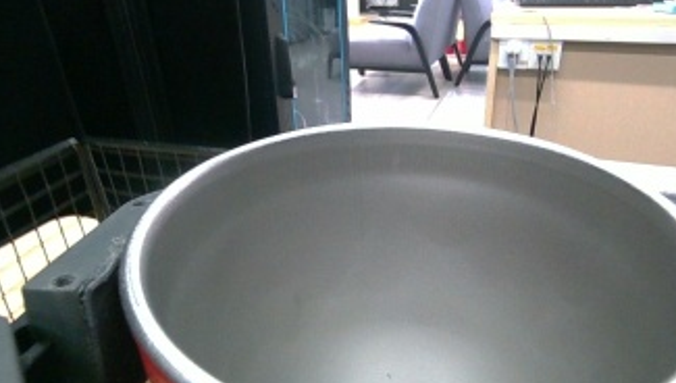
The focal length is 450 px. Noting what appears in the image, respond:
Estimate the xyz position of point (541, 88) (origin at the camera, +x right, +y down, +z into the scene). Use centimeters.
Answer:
(59.1, -29.9, 127.4)

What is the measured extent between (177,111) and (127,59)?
0.20m

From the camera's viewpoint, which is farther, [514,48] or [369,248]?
[514,48]

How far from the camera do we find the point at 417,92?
3.18 m

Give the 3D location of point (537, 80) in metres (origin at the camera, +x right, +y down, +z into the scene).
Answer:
(0.576, -0.321, 1.268)

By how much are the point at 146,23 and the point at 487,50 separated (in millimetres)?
2680

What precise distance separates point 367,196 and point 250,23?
1196mm

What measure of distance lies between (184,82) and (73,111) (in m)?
0.30

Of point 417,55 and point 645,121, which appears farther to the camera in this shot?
point 417,55

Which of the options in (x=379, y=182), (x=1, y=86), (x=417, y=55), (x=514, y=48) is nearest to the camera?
(x=379, y=182)

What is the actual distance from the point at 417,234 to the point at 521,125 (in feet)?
4.42

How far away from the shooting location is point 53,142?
3.857ft

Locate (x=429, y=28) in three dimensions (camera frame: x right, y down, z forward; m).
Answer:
(0.630, -1.122, 3.045)

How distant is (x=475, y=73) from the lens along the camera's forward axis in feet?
11.41

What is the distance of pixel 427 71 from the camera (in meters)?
3.05

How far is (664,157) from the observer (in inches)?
48.95

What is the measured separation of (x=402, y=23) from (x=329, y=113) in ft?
5.04

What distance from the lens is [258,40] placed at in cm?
124.8

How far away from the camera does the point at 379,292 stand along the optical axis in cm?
13.4

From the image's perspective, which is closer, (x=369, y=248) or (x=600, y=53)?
(x=369, y=248)

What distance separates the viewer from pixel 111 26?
4.142 feet

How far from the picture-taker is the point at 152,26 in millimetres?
1291

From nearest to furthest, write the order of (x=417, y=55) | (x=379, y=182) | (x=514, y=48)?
1. (x=379, y=182)
2. (x=514, y=48)
3. (x=417, y=55)
